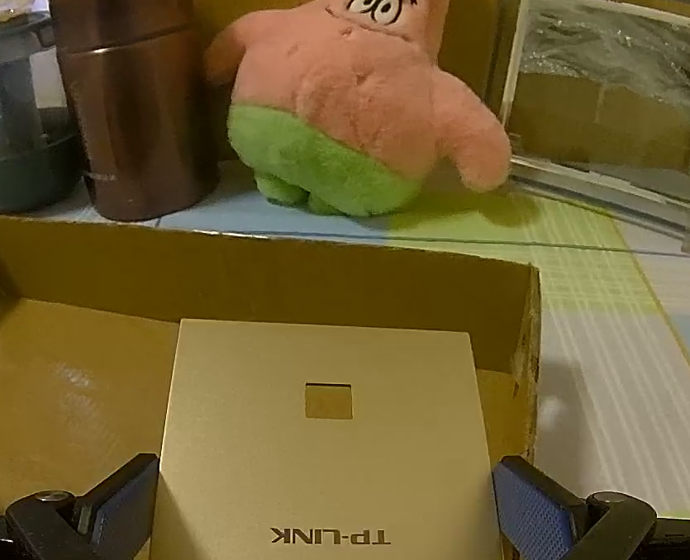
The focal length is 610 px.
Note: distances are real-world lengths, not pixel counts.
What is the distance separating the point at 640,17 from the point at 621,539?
0.429 metres

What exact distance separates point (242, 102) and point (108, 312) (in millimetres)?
175

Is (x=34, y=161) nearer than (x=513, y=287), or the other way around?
(x=513, y=287)

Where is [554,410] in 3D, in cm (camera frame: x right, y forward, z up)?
(10.1, 28.0, -6.2)

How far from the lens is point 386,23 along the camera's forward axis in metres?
0.392

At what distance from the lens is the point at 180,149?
1.470ft

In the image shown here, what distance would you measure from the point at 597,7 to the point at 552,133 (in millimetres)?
107

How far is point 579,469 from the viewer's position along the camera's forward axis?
24.9cm

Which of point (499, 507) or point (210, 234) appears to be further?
point (210, 234)

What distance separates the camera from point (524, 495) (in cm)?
11.5

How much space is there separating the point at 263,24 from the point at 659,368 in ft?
1.161

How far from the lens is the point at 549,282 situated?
371 mm

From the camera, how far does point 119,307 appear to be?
0.344 metres

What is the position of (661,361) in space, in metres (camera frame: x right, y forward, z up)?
(0.174, 0.305, -0.042)

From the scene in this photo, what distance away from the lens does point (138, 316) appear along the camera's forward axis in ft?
1.128

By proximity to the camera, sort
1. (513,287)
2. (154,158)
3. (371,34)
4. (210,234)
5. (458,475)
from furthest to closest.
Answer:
(154,158) > (371,34) > (210,234) > (513,287) > (458,475)

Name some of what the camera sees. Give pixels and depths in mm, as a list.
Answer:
- TP-LINK panel (327,472): 132 mm

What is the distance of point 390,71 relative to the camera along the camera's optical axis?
38.0cm
